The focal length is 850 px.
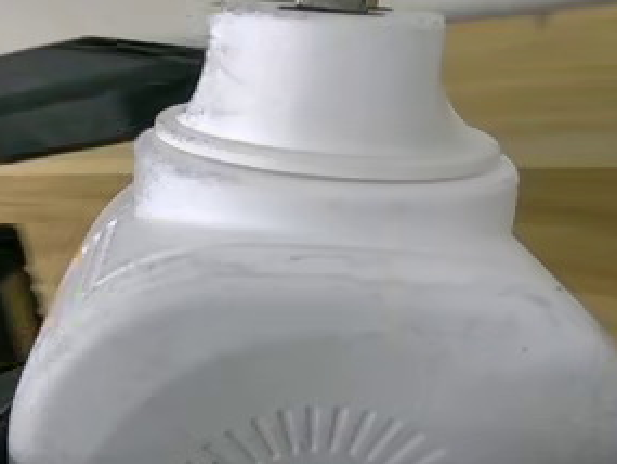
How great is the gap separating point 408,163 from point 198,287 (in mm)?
23

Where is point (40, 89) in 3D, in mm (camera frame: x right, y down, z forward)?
(-39, -21, 122)

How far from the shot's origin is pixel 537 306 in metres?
0.073

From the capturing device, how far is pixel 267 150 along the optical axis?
0.251 feet

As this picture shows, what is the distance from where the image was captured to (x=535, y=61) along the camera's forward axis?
0.354 metres

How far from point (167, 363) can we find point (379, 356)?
1.7cm

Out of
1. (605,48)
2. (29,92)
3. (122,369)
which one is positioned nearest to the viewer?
(122,369)

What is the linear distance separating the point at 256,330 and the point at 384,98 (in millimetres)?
24

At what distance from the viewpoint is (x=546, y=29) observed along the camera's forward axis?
354 millimetres

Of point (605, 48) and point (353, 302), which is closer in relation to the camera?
point (353, 302)

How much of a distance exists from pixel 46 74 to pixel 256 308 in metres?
0.071

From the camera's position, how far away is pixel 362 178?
76 mm

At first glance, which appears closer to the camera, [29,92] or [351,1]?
[351,1]

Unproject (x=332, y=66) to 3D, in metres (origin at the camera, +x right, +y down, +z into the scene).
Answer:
(0.002, -0.014, 0.076)

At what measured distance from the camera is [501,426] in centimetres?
7.2

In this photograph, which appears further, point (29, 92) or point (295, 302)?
point (29, 92)

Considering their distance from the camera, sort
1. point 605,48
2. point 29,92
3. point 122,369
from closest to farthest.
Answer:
point 122,369, point 29,92, point 605,48

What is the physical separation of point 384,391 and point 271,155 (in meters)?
0.023

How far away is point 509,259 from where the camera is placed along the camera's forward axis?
7.8 cm

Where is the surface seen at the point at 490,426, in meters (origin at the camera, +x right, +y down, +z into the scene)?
(0.015, 0.016, 0.072)

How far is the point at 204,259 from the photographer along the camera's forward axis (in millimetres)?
70

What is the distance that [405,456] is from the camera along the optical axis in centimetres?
7.2
